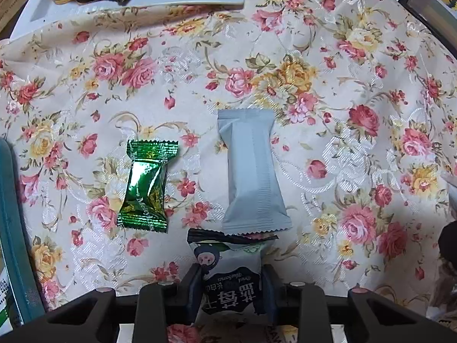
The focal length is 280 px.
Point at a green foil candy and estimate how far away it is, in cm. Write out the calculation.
Location: (146, 185)
Endpoints: (141, 229), (153, 140)
Apparent size = sqrt((153 - 141)^2 + (229 - 140)^2) = 90 px
Real size ≈ 5.8 cm
Distance = focal length * real size / apparent size = 280 * 5.8 / 90 = 18.0 cm
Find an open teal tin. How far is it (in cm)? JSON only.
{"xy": [9, 200], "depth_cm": 15.9}
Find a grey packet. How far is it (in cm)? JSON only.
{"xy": [252, 177], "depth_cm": 16.4}
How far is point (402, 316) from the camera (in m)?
0.073
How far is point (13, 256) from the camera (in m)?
0.146
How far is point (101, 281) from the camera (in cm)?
17.1
